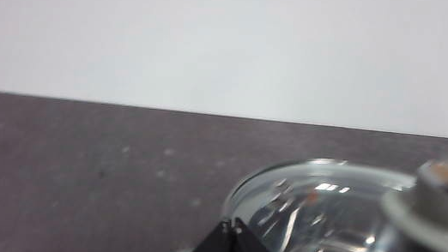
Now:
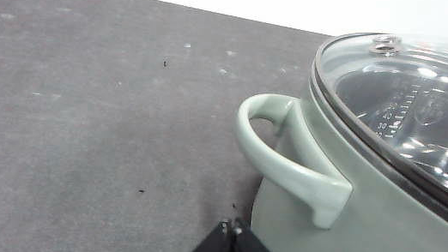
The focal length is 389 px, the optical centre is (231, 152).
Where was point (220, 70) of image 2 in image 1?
[158, 174]
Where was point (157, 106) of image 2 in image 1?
[93, 226]
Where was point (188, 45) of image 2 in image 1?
[126, 150]
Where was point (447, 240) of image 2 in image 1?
out of view
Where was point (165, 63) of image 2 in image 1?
[101, 174]
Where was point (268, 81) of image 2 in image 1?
[205, 178]
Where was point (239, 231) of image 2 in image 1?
on the gripper
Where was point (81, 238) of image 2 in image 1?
out of view
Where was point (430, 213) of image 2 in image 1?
out of view
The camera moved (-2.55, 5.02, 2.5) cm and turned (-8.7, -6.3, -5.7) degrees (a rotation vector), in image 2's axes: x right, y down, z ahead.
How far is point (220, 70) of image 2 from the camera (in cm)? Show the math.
Match in image 1: (158, 174)
Lens distortion: small
With the camera's turn undone = (158, 174) rotated by (8.7, 6.3, 5.7) degrees = (202, 110)
Shift in y = 110 - 70 = 40 px
Pixels from centre = 110 - 152 = -42 px
Depth = (focal length * move down - pixels from centre * move ahead) / shift = (389 * 5.02 - (-42) * 2.5) / 40 = (1952.78 - (-105)) / 40 = 2057.78 / 40 = 51.4 cm
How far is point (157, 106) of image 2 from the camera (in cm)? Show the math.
Match in image 1: (93, 226)
Lens distortion: small
With the camera's turn undone = (93, 226) rotated by (8.7, 6.3, 5.7) degrees = (138, 153)
Shift in y = 153 - 106 = 47 px
Pixels from centre = 153 - 152 = 1 px
Depth = (focal length * move down - pixels from centre * move ahead) / shift = (389 * 5.02 - 1 * 2.5) / 47 = (1952.78 - 2.5) / 47 = 1950.28 / 47 = 41.5 cm
